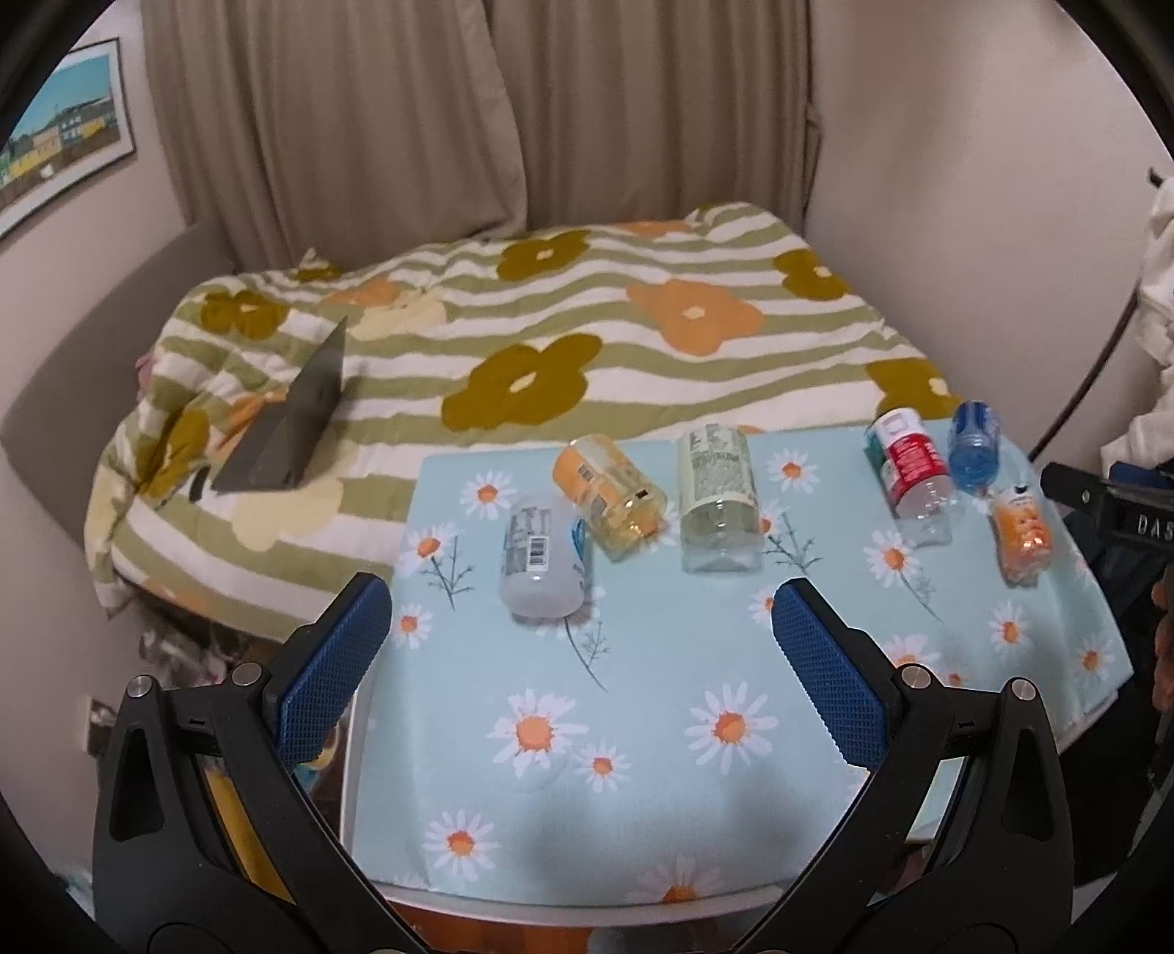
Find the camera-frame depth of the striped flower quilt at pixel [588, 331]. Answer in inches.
33.5
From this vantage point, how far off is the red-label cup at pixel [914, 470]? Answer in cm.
31.9
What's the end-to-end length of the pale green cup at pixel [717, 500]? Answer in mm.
119
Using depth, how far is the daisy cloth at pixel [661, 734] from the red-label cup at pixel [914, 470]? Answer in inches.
11.8
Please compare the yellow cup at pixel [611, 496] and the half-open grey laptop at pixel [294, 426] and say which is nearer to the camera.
yellow cup
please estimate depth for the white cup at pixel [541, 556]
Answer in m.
0.292
